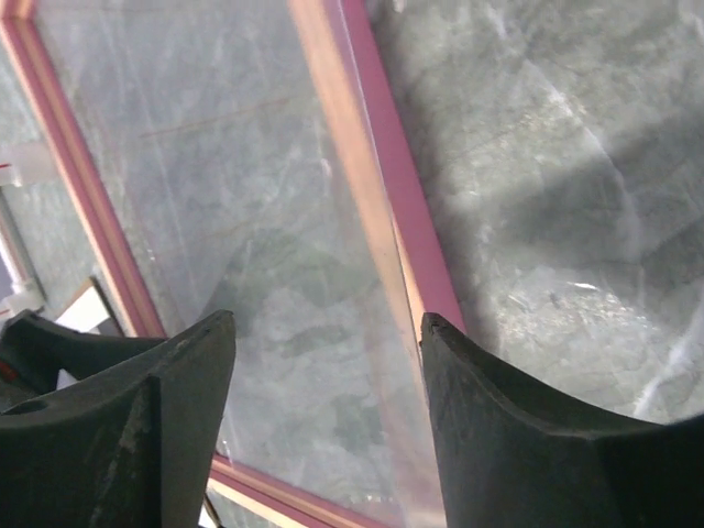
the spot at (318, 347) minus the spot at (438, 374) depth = 5.7 inches.
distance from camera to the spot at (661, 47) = 4.6 inches.
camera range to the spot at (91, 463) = 2.5 inches.
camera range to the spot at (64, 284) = 23.9 inches.
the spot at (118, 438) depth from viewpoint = 2.8 inches.
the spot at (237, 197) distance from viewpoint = 10.4 inches.
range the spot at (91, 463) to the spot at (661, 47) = 5.8 inches.
